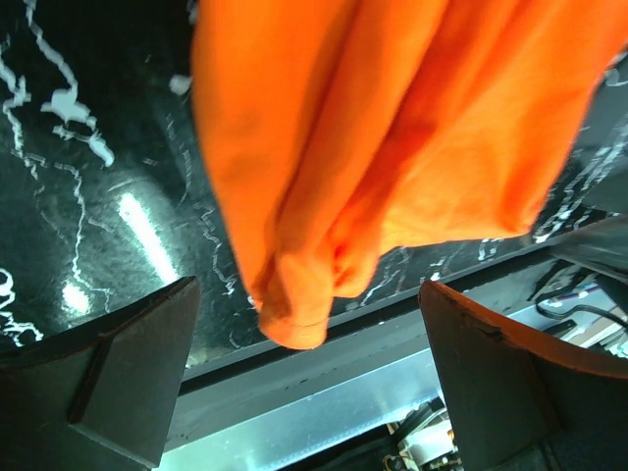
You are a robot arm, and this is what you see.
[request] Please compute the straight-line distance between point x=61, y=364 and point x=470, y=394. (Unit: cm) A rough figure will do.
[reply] Point x=470, y=394 lies at a distance from point x=61, y=364 of about 10 cm.
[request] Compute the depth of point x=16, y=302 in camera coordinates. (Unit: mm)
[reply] Relative to the camera, point x=16, y=302 sits at a depth of 153 mm.
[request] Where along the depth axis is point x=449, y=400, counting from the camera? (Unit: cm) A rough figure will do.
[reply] Looking through the camera, point x=449, y=400 is about 12 cm away.
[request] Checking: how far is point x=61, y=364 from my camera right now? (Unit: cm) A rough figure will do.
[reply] Along the camera's viewing axis, point x=61, y=364 is 7 cm out.
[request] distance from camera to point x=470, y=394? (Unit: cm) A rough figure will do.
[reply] In this image, the depth of point x=470, y=394 is roughly 10 cm.
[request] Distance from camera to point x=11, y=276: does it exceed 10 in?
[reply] No.
